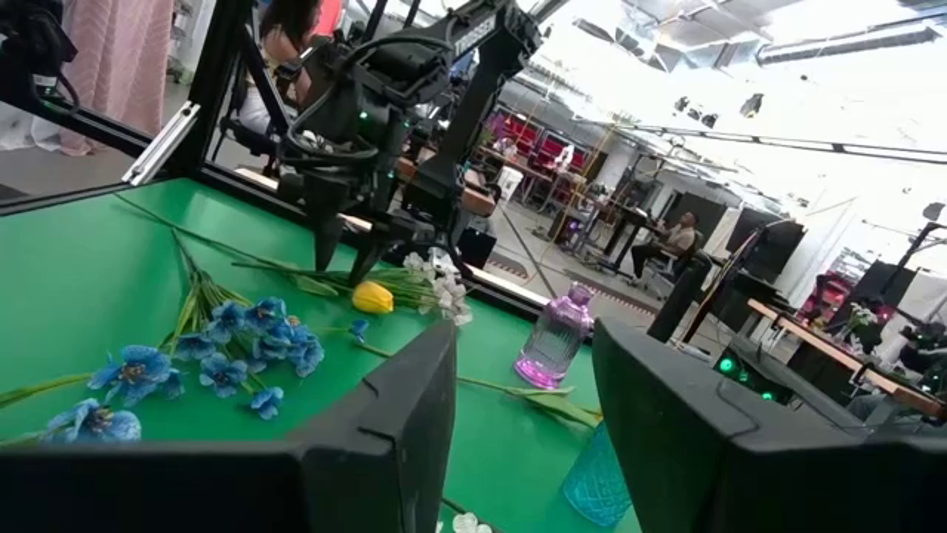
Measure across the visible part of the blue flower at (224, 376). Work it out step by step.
Actual size ≈ 2.9 cm
Edges: (202, 369), (242, 383)
Apparent size = √((242 - 202)² + (383 - 369)²) = 42 px
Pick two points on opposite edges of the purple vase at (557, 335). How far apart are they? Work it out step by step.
Actual size ≈ 5.8 cm
Edges: (536, 323), (578, 347)
Apparent size = √((578 - 536)² + (347 - 323)²) = 48 px
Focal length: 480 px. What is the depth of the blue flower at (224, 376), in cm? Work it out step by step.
Distance = focal length · actual size / apparent size = 480 · 2.9 / 42 = 33.1 cm
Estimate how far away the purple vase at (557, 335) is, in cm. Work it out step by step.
Distance = focal length · actual size / apparent size = 480 · 5.8 / 48 = 58.0 cm
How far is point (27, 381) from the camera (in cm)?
28.5
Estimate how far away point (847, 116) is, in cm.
441.5
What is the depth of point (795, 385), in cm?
310.0
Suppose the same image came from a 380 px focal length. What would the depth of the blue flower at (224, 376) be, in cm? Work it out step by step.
Distance = focal length · actual size / apparent size = 380 · 2.9 / 42 = 26.2 cm
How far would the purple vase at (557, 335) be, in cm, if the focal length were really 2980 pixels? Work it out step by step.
Distance = focal length · actual size / apparent size = 2980 · 5.8 / 48 = 360.1 cm
